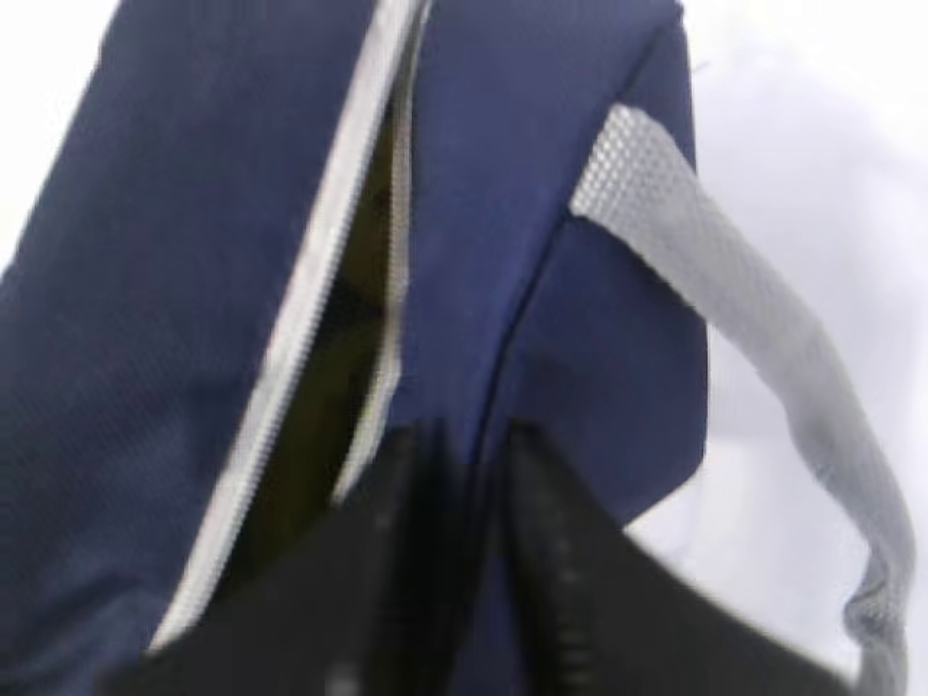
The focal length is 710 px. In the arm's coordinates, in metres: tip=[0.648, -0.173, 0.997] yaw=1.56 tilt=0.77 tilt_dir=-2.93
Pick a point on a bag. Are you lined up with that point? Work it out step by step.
Bag: at (179, 296)
Going straight down, the gripper lands at: (460, 471)
Offset right in the picture ≈ -0.053 m
Offset up in the picture ≈ 0.034 m
Picture right, in the arm's axes = (cos(yaw), sin(yaw)) = (cos(1.56), sin(1.56)) = (0.011, 1.000)
Picture up, in the arm's axes = (-sin(yaw), cos(yaw)) = (-1.000, 0.011)
Move = offset right · picture right + offset up · picture up = -0.053 · (0.011, 1.000) + 0.034 · (-1.000, 0.011) = (-0.035, -0.053) m
New position = tip + move = (0.648, -0.173) + (-0.035, -0.053) = (0.613, -0.226) m
Distance to move = √((-0.035)² + (-0.053)²) = 0.064 m
Lined up (within 0.02 m)? 0.064 ≥ 0.02, so no
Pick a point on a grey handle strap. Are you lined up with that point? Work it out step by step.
Grey handle strap: at (627, 187)
Going straight down, the gripper lands at: (460, 471)
Offset right in the picture ≈ 0.032 m
Offset up in the picture ≈ 0.042 m
Picture right, in the arm's axes = (cos(yaw), sin(yaw)) = (cos(1.56), sin(1.56)) = (0.011, 1.000)
Picture up, in the arm's axes = (-sin(yaw), cos(yaw)) = (-1.000, 0.011)
Move = offset right · picture right + offset up · picture up = 0.032 · (0.011, 1.000) + 0.042 · (-1.000, 0.011) = (-0.042, 0.032) m
New position = tip + move = (0.648, -0.173) + (-0.042, 0.032) = (0.606, -0.141) m
Distance to move = √((-0.042)² + 0.032²) = 0.053 m
Lined up (within 0.02 m)? 0.053 ≥ 0.02, so no
